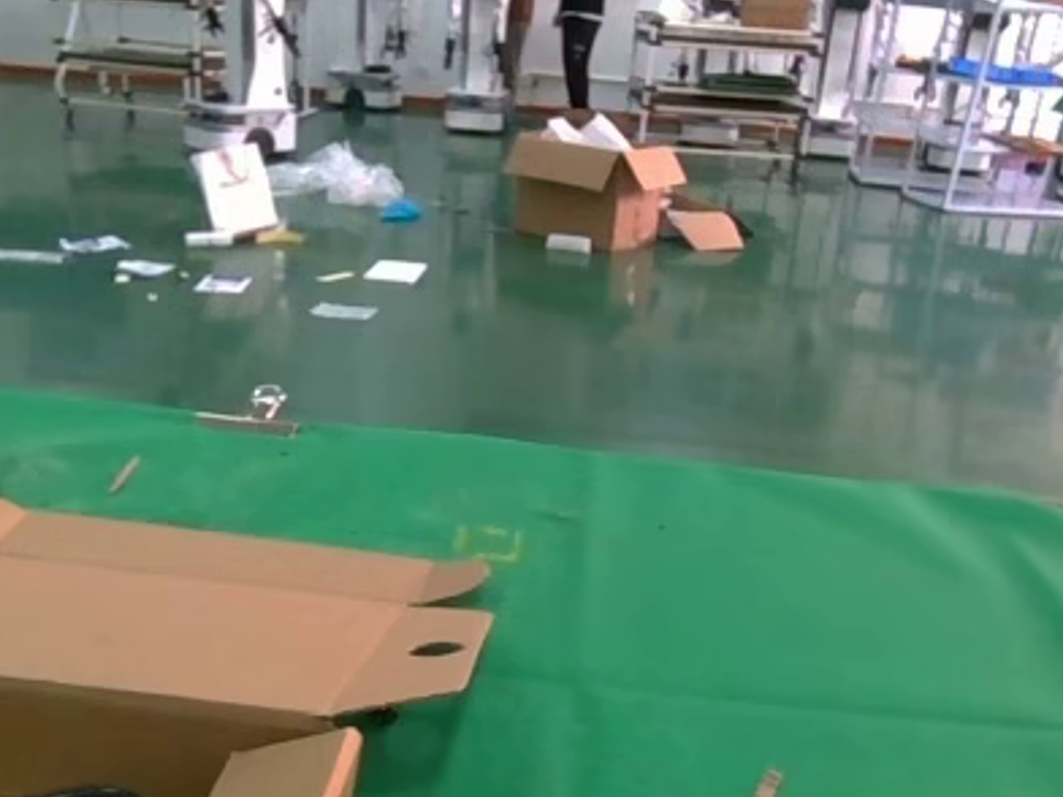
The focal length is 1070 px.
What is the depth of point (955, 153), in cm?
500.5
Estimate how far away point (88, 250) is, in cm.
362.9
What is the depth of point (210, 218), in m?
3.807
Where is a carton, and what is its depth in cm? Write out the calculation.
Position in the image: (597, 193)
Edges: (588, 236), (598, 147)
Span in the image = sqrt((598 - 588)**2 + (236 - 147)**2) = 90 px
True span ~ 33.5 cm
Distance from the camera = focal length * true span / span in the image = 1070 * 33.5 / 90 = 398.3 cm
